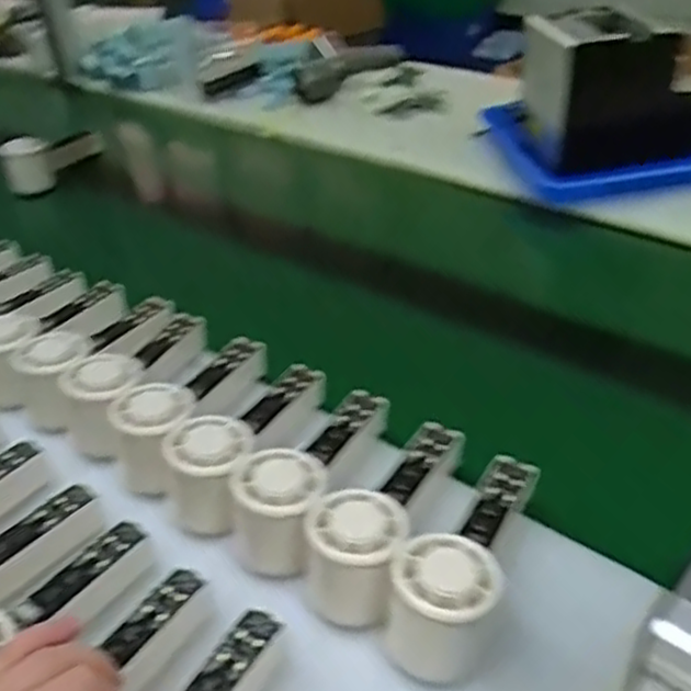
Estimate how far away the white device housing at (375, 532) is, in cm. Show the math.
Edge pixels: (429, 422), (332, 624)
Real size ≈ 13.7 cm
Size in pixels = √((429 − 332)² + (624 − 422)²) = 224 px
Focal length ≈ 790 px
Distance = focal length × real size / size in pixels = 790 × 13.7 / 224 = 48.3 cm
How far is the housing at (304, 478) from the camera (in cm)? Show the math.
Edge pixels: (357, 391), (253, 573)
Real size ≈ 13.7 cm
Size in pixels = √((357 − 253)² + (573 − 391)²) = 210 px
Distance = focal length × real size / size in pixels = 790 × 13.7 / 210 = 51.5 cm
